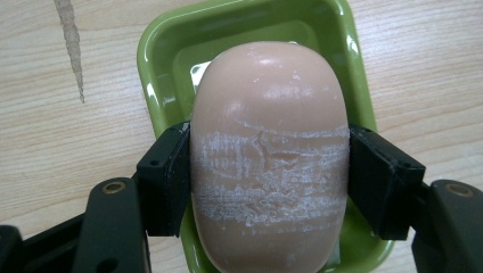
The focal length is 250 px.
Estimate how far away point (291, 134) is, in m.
0.074
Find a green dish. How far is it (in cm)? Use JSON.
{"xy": [196, 31], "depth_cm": 11.4}
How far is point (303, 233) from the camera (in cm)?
7.9
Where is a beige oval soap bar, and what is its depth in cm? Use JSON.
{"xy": [269, 156], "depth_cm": 7.6}
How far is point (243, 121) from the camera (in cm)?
7.5
